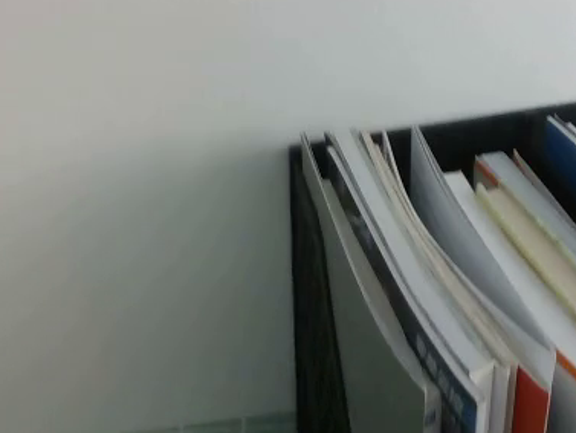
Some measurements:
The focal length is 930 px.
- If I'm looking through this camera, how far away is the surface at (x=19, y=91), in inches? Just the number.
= 21.9
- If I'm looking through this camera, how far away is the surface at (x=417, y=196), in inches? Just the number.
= 21.8
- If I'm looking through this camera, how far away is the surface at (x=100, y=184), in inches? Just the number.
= 23.8
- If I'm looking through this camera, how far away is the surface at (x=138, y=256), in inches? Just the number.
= 25.4
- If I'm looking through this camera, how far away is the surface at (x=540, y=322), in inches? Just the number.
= 18.0
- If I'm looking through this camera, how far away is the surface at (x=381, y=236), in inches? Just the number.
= 18.9
